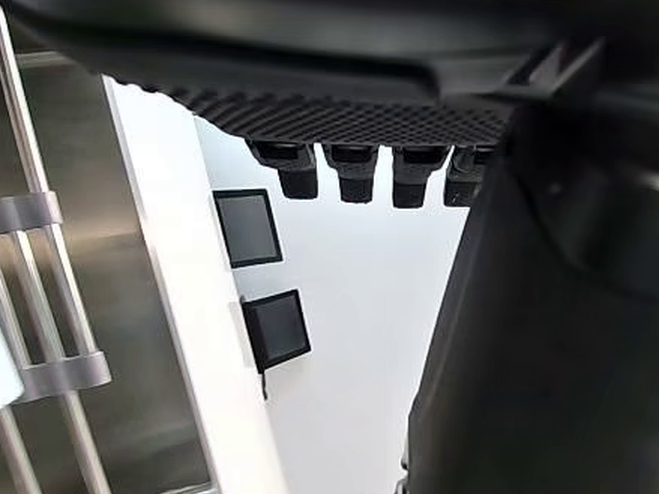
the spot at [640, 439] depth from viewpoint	1.8 in
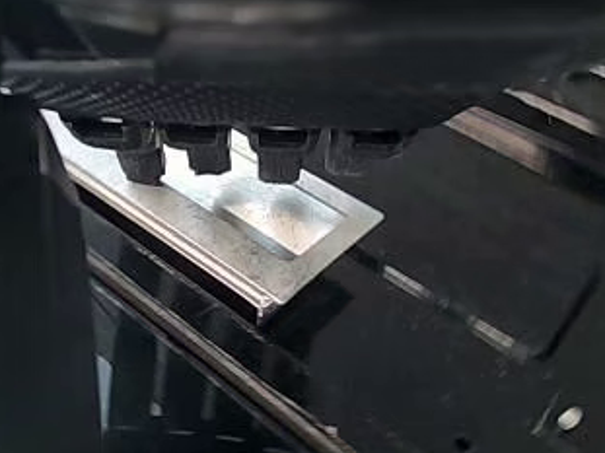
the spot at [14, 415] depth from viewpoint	2.0 in
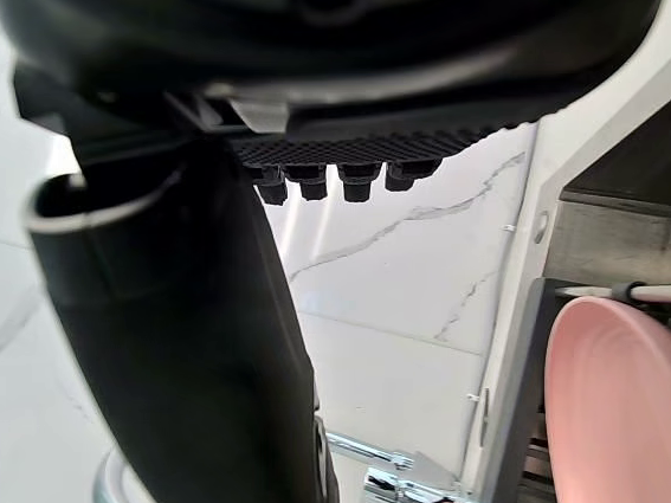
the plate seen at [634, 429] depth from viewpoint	6.3 in
